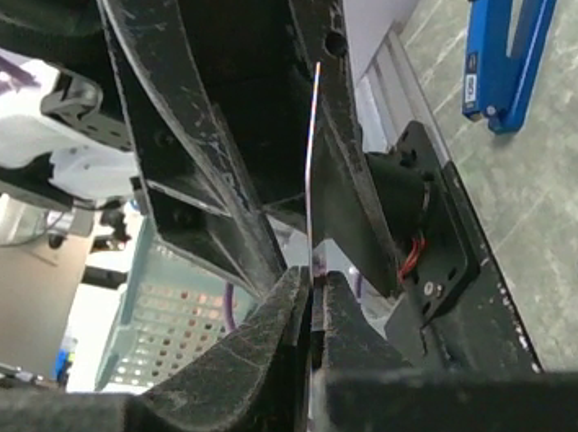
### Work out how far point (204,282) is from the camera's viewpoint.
~91.0 cm

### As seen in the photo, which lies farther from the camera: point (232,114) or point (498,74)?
point (498,74)

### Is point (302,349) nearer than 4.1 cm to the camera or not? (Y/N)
N

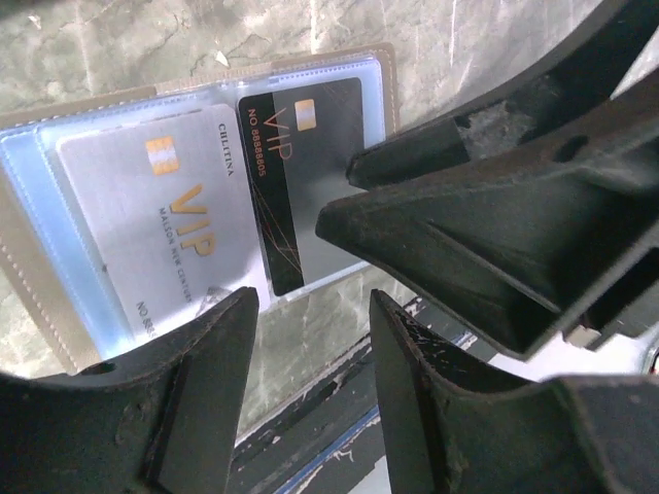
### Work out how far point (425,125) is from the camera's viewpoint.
~15.7 cm

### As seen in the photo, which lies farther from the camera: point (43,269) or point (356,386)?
point (356,386)

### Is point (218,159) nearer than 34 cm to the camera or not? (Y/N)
Y

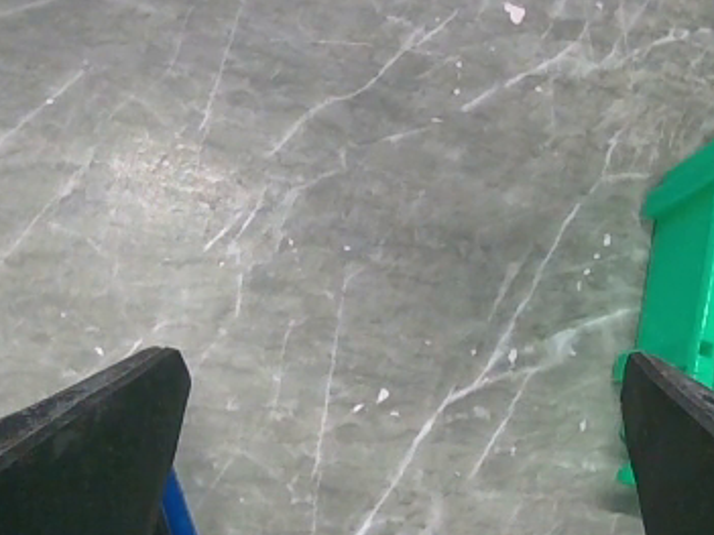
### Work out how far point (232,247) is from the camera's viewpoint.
~37.8 cm

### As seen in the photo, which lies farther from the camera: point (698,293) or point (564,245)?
point (564,245)

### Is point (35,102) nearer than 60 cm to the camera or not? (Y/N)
Y

